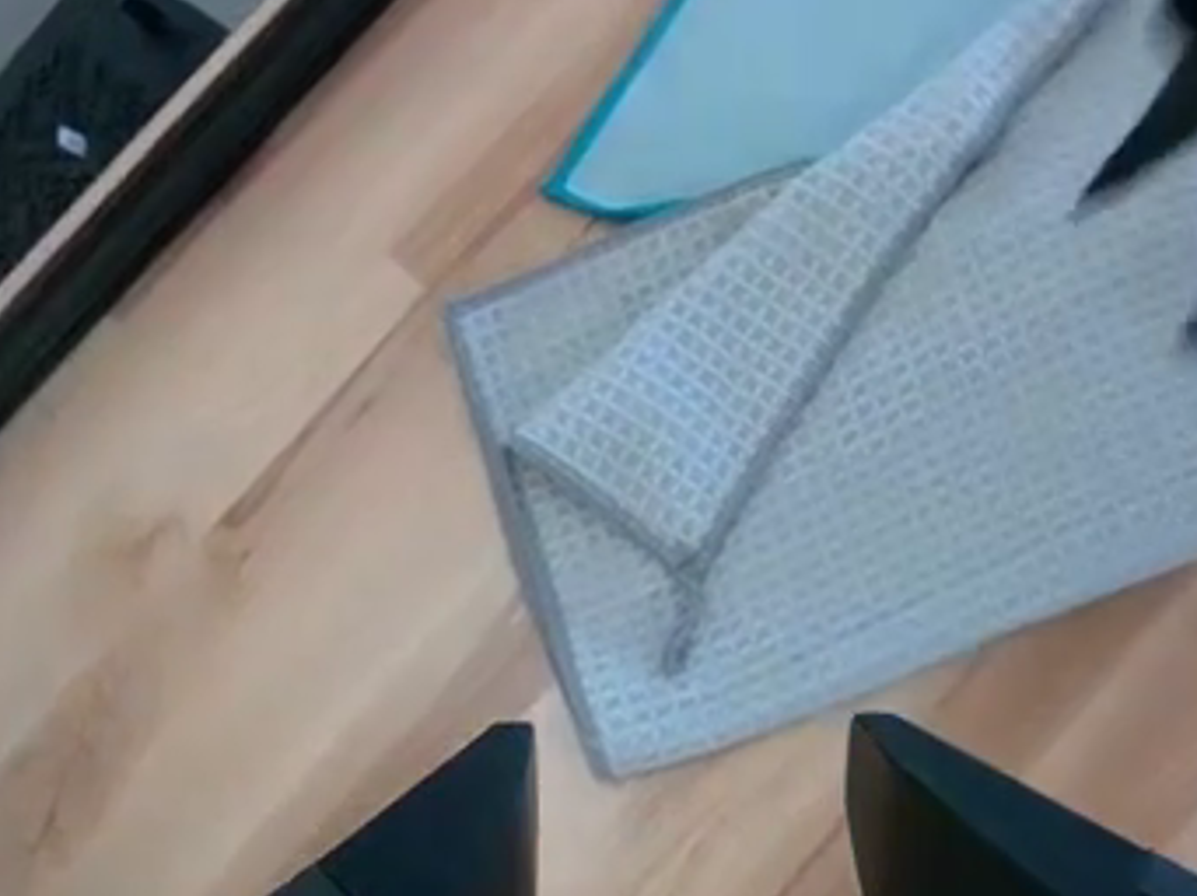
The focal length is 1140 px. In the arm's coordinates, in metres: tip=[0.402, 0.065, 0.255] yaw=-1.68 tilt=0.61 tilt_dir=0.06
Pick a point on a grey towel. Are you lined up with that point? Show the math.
Grey towel: at (988, 386)
Where the gripper would land if lowered vertically: (717, 837)
Offset right in the picture ≈ 0.095 m
Offset up in the picture ≈ 0.144 m
Picture right, in the arm's axes = (cos(yaw), sin(yaw)) = (cos(-1.68), sin(-1.68)) = (-0.109, -0.994)
Picture up, in the arm's axes = (-sin(yaw), cos(yaw)) = (0.994, -0.109)
Move = offset right × picture right + offset up × picture up = 0.095 × (-0.109, -0.994) + 0.144 × (0.994, -0.109) = (0.133, -0.110) m
Target = tip + move = (0.402, 0.065) + (0.133, -0.110) = (0.535, -0.045) m
Length of the move = √(0.133² + (-0.110)²) = 0.173 m
Lined up (within 0.02 m)? 0.173 ≥ 0.02, so no
